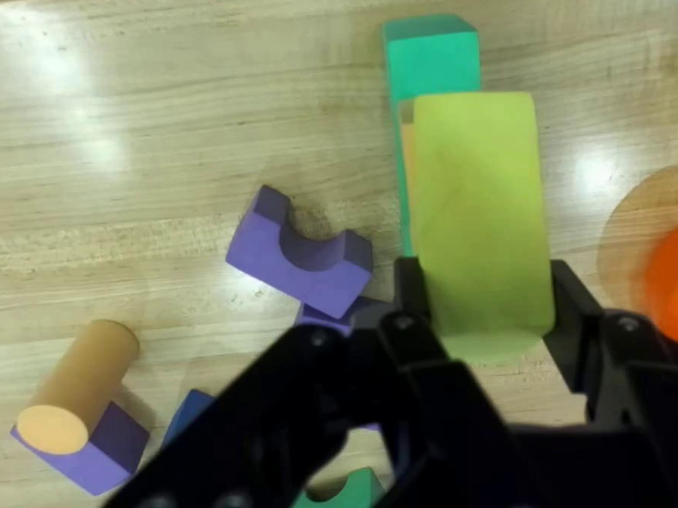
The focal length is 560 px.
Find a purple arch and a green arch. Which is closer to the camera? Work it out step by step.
Purple arch: at (303, 254), depth ≈ 32.5 cm
Green arch: at (433, 62), depth ≈ 22.2 cm
Comparison: 22.2 < 32.5
Answer: green arch
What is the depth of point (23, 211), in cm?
33.0
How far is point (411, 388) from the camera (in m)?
0.096
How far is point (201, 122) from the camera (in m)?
0.308
